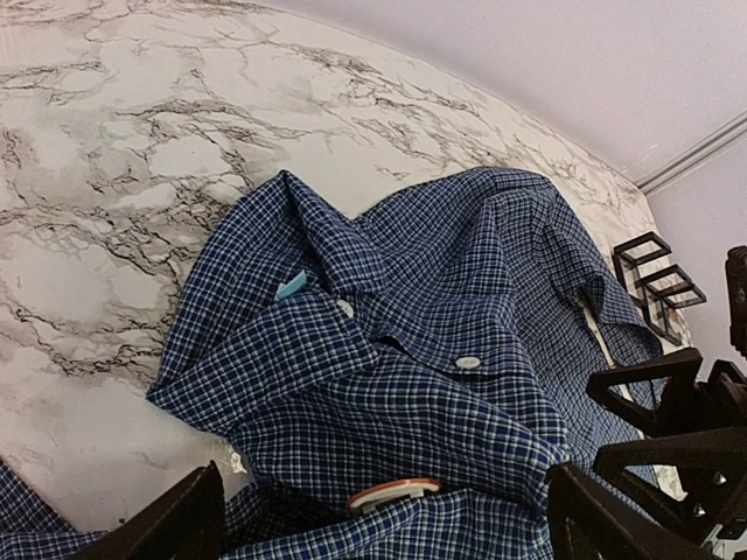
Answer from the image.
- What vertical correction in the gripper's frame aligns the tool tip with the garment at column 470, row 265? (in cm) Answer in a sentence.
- In the gripper's own frame, the vertical correction needed to align with the garment at column 470, row 265 is 2.0 cm down.
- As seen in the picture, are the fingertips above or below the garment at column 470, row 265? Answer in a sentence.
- The fingertips appear below the garment at column 470, row 265 in the picture.
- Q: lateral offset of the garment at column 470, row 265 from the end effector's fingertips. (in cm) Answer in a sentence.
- The lateral offset of the garment at column 470, row 265 from the gripper fingertips is 6.7 cm right.
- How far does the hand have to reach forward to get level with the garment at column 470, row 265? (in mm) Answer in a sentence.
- In the gripper's forward direction, the gap from the tips to the garment at column 470, row 265 measures 213 mm.
